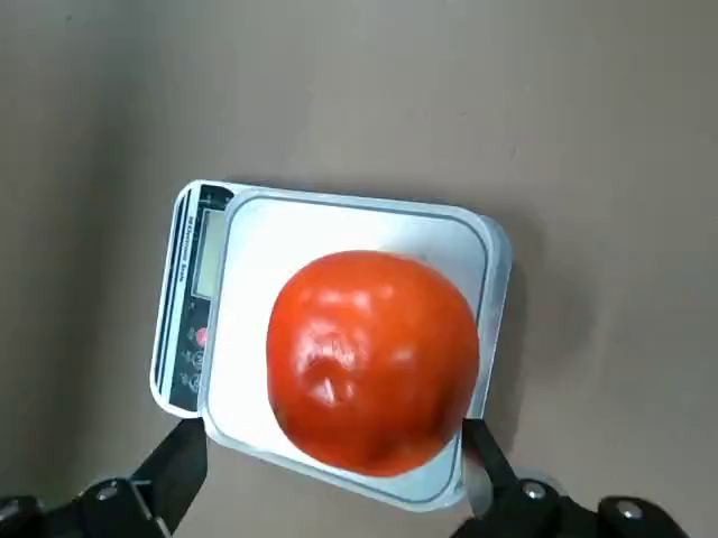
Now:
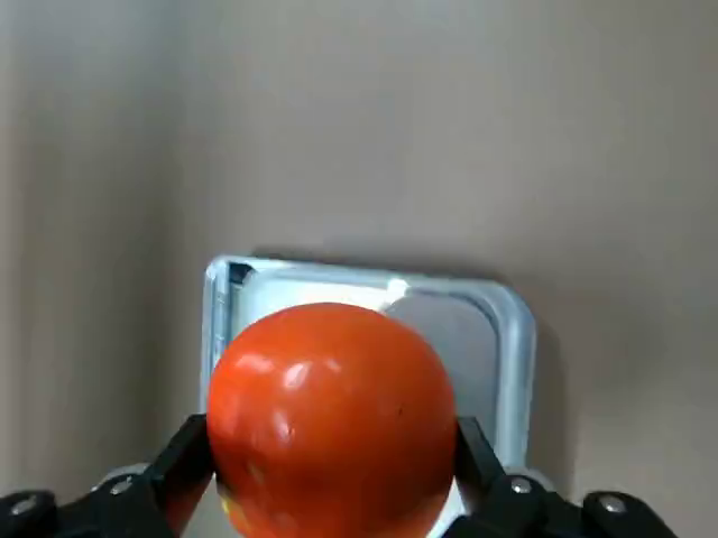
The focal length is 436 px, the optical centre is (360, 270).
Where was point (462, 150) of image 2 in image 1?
[453, 98]
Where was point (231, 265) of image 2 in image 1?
[204, 187]
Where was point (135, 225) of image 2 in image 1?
[78, 146]
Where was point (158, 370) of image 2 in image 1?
[95, 304]
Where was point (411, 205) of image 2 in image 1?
[398, 144]
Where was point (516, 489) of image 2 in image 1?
on the gripper
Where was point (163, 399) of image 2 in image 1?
[98, 335]
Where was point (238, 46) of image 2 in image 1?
out of view
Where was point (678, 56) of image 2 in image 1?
[643, 37]
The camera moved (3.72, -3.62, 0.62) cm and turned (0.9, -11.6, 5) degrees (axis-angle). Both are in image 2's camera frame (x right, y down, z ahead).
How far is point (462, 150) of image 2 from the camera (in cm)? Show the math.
In image 1: (453, 98)
Lens distortion: small
Without the rotation = (453, 98) rotated by (-0.9, 11.6, -5) degrees = (533, 83)
Parallax in x = 533 − 462 = 71 px
Pixels from centre = 533 − 360 = 173 px
Depth = (focal length × move right − pixels from centre × move ahead) / parallax = (436 × 3.72 − 173 × 0.62) / 71 = (1621.92 − 107.26) / 71 = 1514.66 / 71 = 21.3 cm
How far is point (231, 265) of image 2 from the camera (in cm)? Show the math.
In image 1: (204, 187)
Lens distortion: small
Without the rotation = (204, 187) rotated by (-0.9, 11.6, -5) degrees = (292, 208)
Parallax in x = 292 − 231 = 61 px
Pixels from centre = 292 − 360 = -68 px
Depth = (focal length × move right − pixels from centre × move ahead) / parallax = (436 × 3.72 − (-68) × 0.62) / 61 = (1621.92 − (-42.16)) / 61 = 1664.08 / 61 = 27.3 cm
